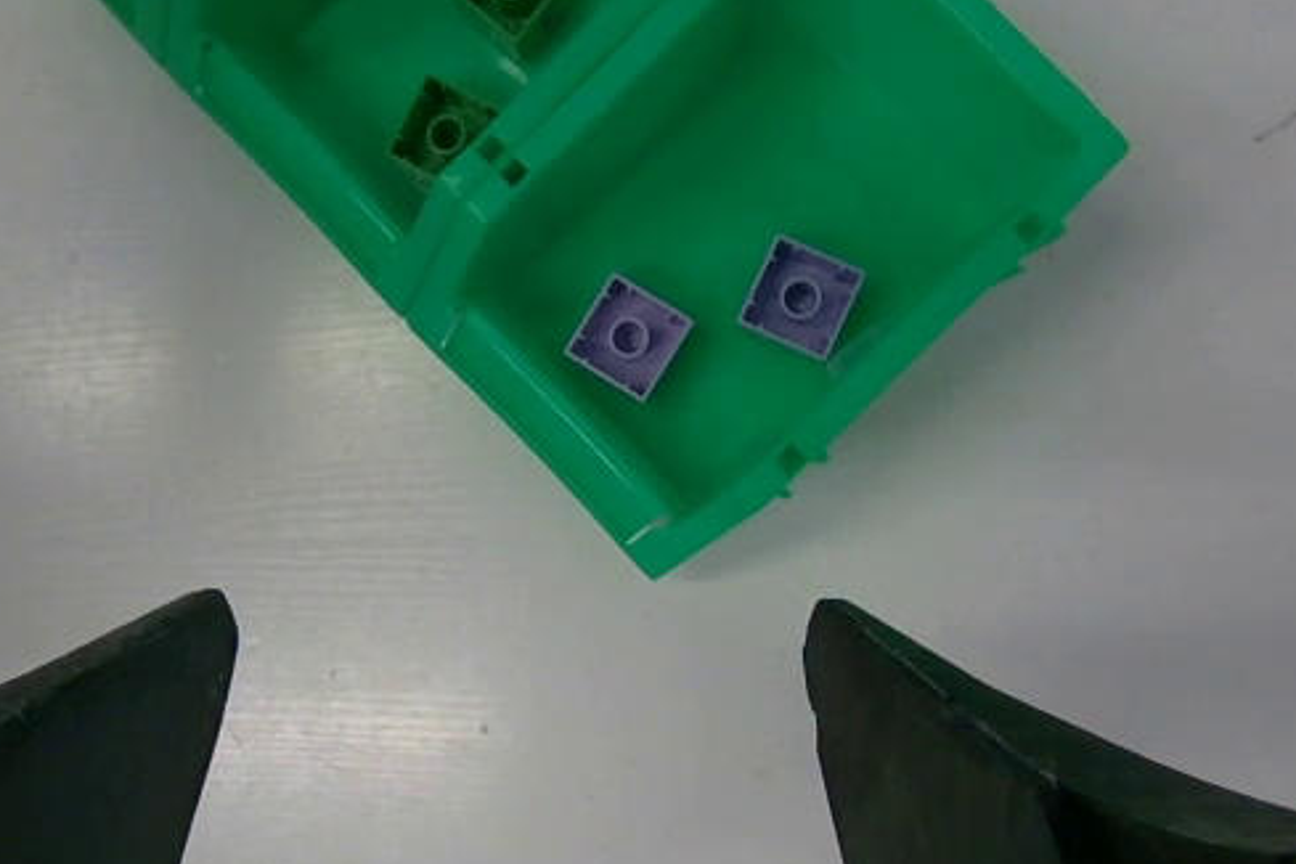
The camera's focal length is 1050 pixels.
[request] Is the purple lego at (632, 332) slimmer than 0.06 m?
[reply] yes
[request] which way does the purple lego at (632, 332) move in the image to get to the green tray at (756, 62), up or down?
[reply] up
